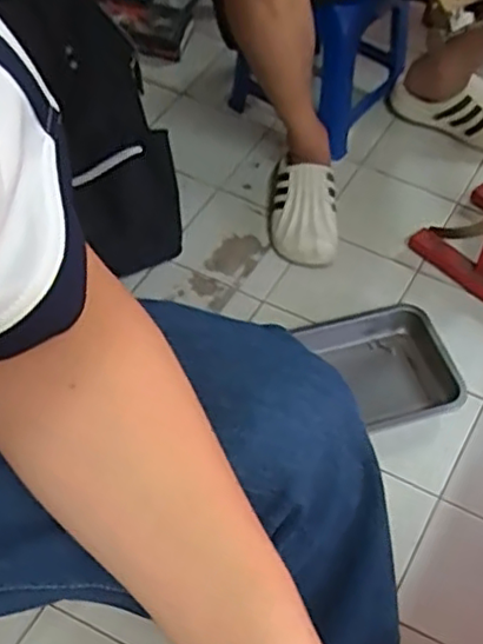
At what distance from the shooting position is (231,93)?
4.795ft

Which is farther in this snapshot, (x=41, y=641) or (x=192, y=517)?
(x=41, y=641)

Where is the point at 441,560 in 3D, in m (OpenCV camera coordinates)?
(0.273, 0.325, 0.883)

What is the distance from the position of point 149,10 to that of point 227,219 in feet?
1.530

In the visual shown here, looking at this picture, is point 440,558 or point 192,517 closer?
point 192,517

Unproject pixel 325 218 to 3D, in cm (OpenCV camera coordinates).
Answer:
(14.0, -15.3, 119.4)

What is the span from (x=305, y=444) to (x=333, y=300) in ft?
2.700

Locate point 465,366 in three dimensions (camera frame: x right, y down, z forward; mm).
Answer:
(350, 75, 1074)

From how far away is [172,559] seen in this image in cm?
29.5

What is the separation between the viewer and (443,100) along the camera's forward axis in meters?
1.361

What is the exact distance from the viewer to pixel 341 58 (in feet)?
4.354

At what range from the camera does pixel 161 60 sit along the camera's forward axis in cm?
147.6

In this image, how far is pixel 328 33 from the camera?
1256 mm

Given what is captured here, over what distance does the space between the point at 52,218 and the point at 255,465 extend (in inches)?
6.17

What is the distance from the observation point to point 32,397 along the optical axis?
325mm

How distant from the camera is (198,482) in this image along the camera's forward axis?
310 mm

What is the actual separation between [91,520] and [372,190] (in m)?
1.125

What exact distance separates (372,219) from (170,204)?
0.385 m

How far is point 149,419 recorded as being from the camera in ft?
1.054

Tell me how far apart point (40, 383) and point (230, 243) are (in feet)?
3.086
